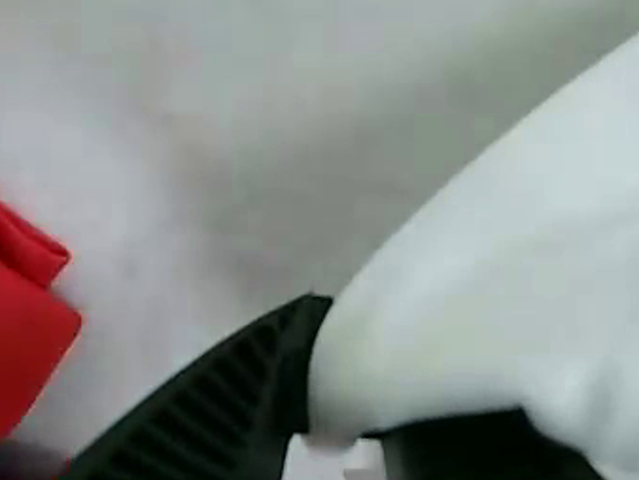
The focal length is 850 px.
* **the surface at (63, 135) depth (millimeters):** 177
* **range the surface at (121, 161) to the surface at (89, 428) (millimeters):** 67
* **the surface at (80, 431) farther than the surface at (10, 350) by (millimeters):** 30
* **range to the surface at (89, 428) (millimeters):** 207
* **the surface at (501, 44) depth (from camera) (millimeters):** 165
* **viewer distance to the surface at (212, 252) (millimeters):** 186
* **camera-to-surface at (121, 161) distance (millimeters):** 179
